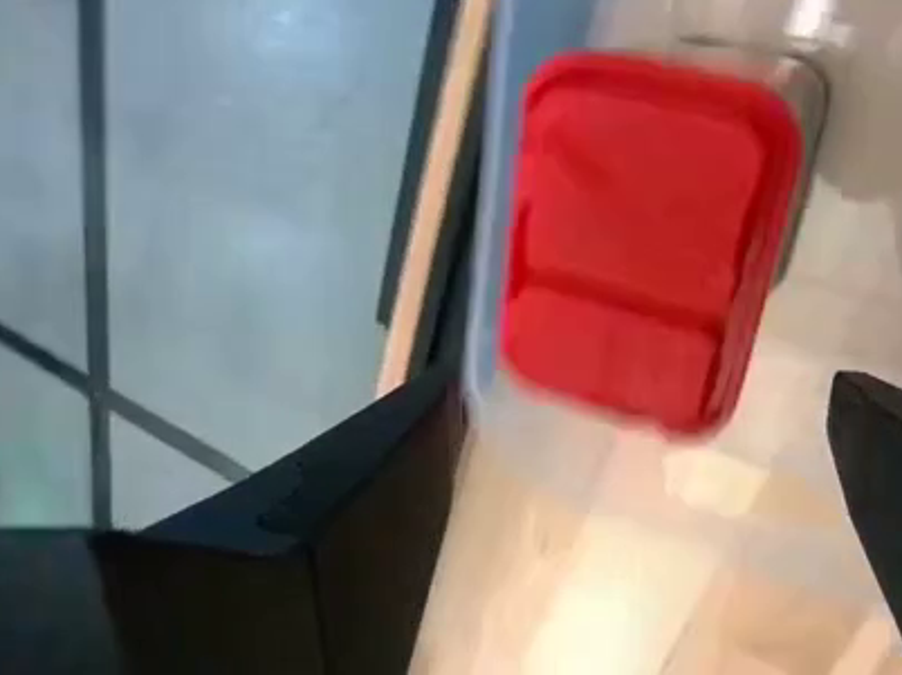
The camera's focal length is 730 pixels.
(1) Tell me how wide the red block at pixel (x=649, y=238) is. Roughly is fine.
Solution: 4 cm
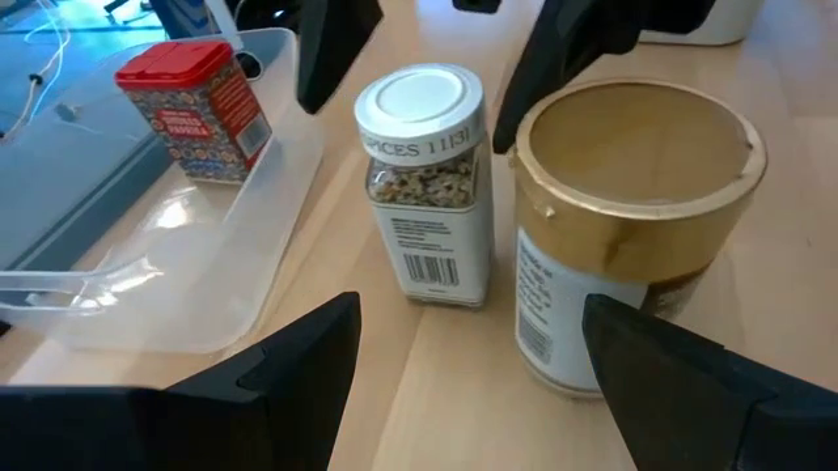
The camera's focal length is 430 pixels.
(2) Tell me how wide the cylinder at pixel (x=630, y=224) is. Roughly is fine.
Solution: 6 cm
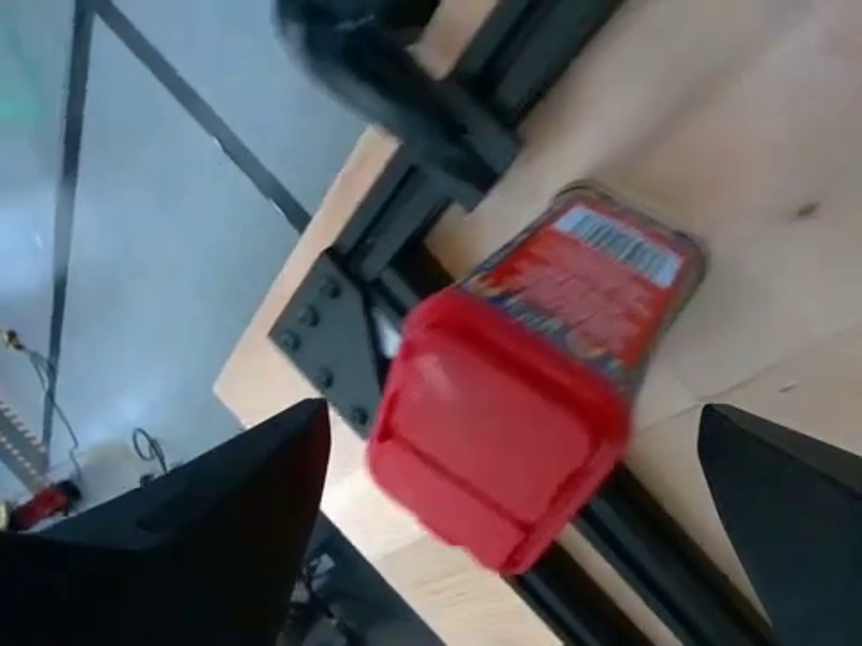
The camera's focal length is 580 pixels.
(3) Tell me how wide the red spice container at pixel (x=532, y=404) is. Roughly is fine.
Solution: 4 cm
